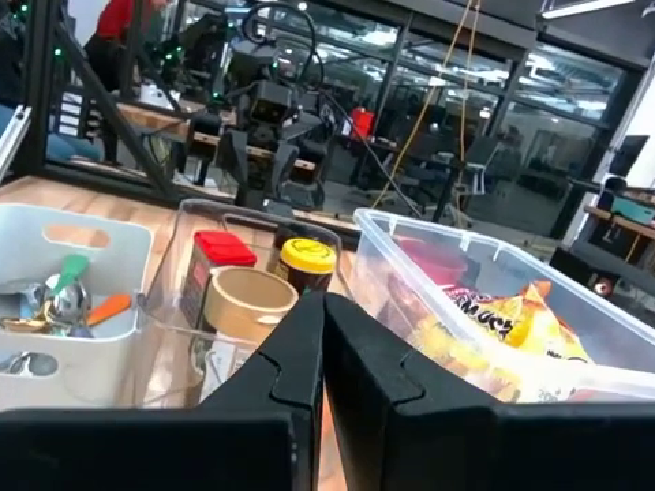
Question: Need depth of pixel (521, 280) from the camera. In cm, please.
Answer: 46.2 cm from the camera.

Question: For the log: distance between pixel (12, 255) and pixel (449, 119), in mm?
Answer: That's roughly 4613 mm.

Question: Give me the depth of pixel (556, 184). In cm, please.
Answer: I'd say 497.2 cm.

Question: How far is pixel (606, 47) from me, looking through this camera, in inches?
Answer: The depth is 181.2 in.

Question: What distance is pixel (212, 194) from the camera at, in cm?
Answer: About 78.4 cm.

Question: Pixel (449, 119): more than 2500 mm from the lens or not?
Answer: yes

